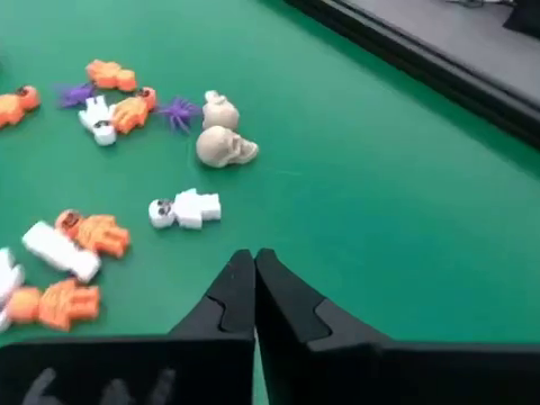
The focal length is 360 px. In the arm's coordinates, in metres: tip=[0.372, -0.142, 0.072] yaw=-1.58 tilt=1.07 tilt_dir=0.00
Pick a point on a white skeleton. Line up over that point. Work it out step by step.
White skeleton: pixel (185, 209)
Going straight down, the gripper lands at: (252, 322)
Gap right in the picture ≈ -0.029 m
Gap up in the picture ≈ 0.050 m
Picture right, in the arm's axes = (cos(yaw), sin(yaw)) = (cos(-1.58), sin(-1.58)) = (-0.009, -1.000)
Picture up, in the arm's axes = (-sin(yaw), cos(yaw)) = (1.000, -0.009)
Move = gap right · picture right + gap up · picture up = -0.029 · (-0.009, -1.000) + 0.050 · (1.000, -0.009) = (0.050, 0.029) m
Target = tip + move = (0.372, -0.142) + (0.050, 0.029) = (0.422, -0.113) m
Length of the move = √(0.050² + 0.029²) = 0.058 m
Lined up before moving (within 0.02 m)? 0.058 ≥ 0.02, so no
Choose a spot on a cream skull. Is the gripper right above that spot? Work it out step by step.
Cream skull: pixel (226, 146)
Going straight down, the gripper lands at: (252, 322)
Gap right in the picture ≈ -0.010 m
Gap up in the picture ≈ 0.088 m
Picture right, in the arm's axes = (cos(yaw), sin(yaw)) = (cos(-1.58), sin(-1.58)) = (-0.009, -1.000)
Picture up, in the arm's axes = (-sin(yaw), cos(yaw)) = (1.000, -0.009)
Move = gap right · picture right + gap up · picture up = -0.010 · (-0.009, -1.000) + 0.088 · (1.000, -0.009) = (0.088, 0.009) m
Target = tip + move = (0.372, -0.142) + (0.088, 0.009) = (0.460, -0.133) m
Length of the move = √(0.088² + 0.009²) = 0.088 m
Lined up (within 0.02 m)? 0.088 ≥ 0.02, so no
